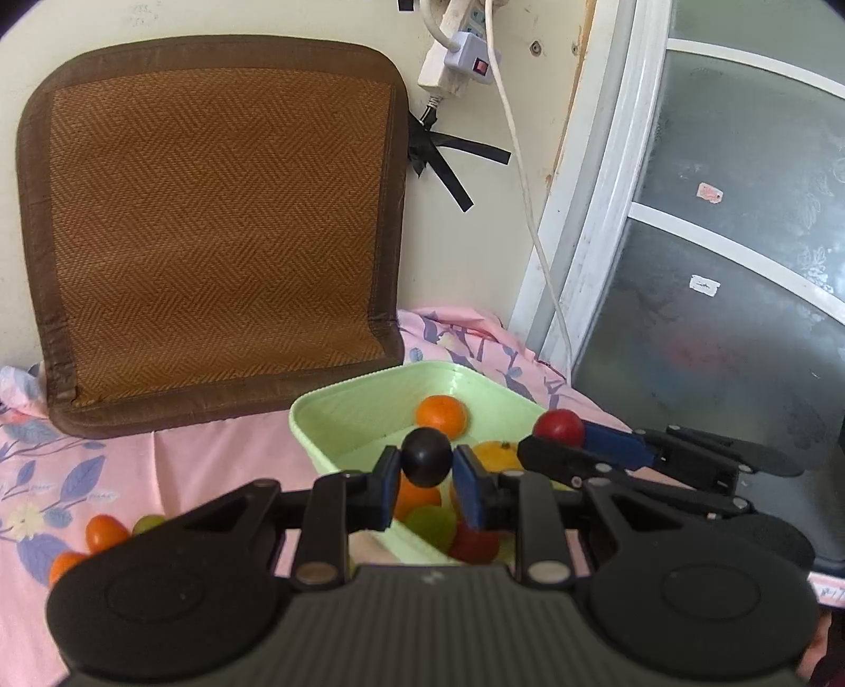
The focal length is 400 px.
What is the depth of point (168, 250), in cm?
27.8
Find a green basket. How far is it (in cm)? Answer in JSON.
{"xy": [344, 423], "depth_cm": 28.4}
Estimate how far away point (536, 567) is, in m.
0.061
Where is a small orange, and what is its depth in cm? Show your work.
Location: (444, 414)
Edges: (419, 404), (466, 425)
Size in the image = √((466 - 419)² + (425 - 404)²) = 51 px
Real size ≈ 4.2 cm
Depth = focal length × real size / size in the image = 400 × 4.2 / 51 = 32.9 cm
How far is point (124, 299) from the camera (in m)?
0.272
